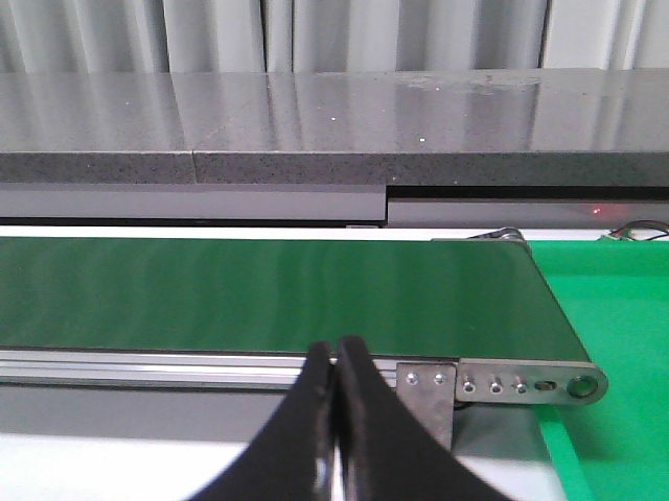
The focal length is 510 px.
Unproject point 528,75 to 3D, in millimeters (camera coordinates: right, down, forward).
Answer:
(386, -320, 1016)

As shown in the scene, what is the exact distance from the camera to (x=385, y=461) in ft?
0.224

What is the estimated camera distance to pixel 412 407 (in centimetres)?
30.3

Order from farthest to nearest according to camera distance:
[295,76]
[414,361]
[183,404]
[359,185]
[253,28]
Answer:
[253,28] > [295,76] > [359,185] > [183,404] > [414,361]

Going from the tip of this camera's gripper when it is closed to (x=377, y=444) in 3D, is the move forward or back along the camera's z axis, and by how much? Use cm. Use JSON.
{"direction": "back", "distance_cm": 4.3}

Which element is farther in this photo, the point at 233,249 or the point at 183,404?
the point at 233,249

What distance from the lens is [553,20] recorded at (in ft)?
3.543

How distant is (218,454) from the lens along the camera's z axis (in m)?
0.322

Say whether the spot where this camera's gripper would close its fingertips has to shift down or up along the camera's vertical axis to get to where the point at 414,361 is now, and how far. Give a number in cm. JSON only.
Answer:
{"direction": "down", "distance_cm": 3.8}

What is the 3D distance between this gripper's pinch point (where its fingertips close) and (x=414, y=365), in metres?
0.186

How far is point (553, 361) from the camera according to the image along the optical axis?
286 millimetres

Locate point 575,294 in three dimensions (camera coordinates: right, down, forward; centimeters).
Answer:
(22.0, 5.1, 46.7)

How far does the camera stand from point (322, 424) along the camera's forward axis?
0.079 meters

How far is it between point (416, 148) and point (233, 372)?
0.362 m

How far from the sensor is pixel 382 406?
0.274ft

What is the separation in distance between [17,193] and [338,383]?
2.192 ft

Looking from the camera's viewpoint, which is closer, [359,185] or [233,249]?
[233,249]

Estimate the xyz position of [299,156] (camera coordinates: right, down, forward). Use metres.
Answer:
(-0.035, -0.092, 0.572)

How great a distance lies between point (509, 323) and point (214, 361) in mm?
181

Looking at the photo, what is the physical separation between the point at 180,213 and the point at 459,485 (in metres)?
0.604

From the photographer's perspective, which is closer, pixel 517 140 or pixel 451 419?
pixel 451 419

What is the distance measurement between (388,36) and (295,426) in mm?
1167

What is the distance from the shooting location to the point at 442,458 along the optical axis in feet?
0.227

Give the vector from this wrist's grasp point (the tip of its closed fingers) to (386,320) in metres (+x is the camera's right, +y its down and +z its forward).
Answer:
(0.032, 0.020, 0.208)

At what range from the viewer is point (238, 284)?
14.50 inches

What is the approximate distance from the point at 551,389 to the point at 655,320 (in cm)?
20.5

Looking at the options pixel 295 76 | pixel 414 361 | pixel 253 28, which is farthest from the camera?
pixel 253 28
